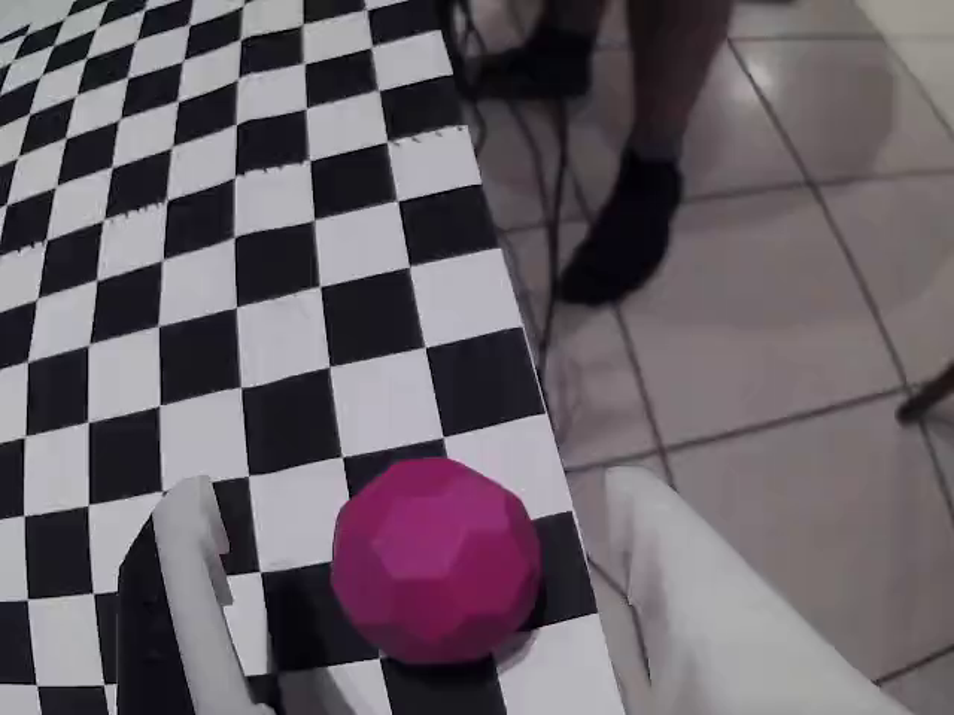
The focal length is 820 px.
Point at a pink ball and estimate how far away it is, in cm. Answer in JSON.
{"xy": [436, 565], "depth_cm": 11.3}
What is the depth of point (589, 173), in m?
1.09
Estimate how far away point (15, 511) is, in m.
0.15
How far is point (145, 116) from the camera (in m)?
0.20
